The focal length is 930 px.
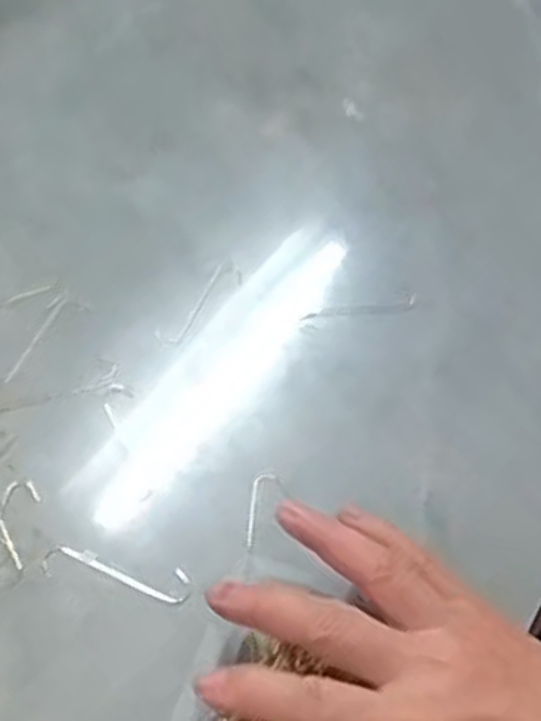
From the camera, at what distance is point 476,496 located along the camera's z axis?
1.395ft

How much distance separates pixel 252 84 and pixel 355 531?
345mm

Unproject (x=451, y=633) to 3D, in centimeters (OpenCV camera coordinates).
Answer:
(6.6, 9.9, 33.1)

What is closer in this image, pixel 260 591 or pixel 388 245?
pixel 260 591

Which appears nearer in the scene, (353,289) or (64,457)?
(64,457)

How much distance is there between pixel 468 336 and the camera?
47.4 centimetres

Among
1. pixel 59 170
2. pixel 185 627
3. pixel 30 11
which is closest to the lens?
pixel 185 627

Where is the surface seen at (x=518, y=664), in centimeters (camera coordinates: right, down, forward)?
(8.9, 10.9, 32.3)

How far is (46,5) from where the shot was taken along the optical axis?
2.161ft

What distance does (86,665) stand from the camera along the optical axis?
36.8 centimetres

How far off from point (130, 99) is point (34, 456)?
0.259 m

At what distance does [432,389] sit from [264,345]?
86 millimetres

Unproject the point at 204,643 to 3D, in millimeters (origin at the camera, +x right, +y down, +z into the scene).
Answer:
(-26, 113, 369)

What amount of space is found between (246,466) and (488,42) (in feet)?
1.237

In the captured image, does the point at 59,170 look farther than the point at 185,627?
Yes

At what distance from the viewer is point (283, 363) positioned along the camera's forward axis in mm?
455

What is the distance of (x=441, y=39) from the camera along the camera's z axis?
62.8cm

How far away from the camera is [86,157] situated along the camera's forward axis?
554mm

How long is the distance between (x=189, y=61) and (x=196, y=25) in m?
0.038

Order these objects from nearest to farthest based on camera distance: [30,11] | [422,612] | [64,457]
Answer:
[422,612], [64,457], [30,11]

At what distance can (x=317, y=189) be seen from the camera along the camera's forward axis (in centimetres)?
53.9

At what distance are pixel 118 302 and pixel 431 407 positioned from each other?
0.546 feet

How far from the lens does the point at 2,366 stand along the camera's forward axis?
1.506 ft
